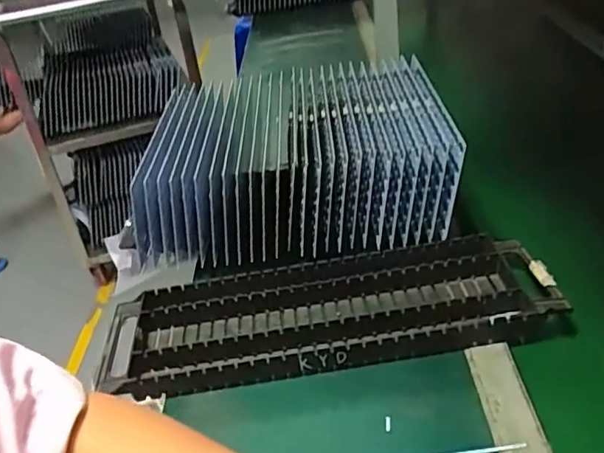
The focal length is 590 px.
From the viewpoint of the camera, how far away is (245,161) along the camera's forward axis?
3.001 ft

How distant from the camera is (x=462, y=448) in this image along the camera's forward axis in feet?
1.62

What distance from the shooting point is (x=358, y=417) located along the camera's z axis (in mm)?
531

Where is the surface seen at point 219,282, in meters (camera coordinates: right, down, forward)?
(-0.097, 0.066, 0.688)

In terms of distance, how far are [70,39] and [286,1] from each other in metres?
0.96

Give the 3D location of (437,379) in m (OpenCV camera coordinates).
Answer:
(0.128, 0.144, 0.557)

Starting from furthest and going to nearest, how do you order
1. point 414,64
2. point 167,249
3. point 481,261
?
point 414,64
point 167,249
point 481,261

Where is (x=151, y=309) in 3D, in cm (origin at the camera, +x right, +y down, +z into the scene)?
(-17.1, 9.4, 66.8)

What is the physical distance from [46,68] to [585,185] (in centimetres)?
202.9

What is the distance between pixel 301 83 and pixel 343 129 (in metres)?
0.14

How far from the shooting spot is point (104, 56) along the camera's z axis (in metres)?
2.10

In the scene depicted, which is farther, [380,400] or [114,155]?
[114,155]

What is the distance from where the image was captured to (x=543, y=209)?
3.375 ft

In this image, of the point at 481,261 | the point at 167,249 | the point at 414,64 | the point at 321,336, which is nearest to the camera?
the point at 321,336

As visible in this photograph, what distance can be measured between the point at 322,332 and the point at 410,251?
0.490 ft

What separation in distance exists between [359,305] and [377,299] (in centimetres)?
2.2

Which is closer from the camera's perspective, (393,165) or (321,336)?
(321,336)

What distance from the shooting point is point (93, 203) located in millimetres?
1972

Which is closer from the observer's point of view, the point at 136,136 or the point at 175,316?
the point at 175,316

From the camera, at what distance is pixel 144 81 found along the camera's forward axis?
6.107ft

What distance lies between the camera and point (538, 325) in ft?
1.93

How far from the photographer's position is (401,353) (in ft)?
1.91

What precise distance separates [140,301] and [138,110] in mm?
1300
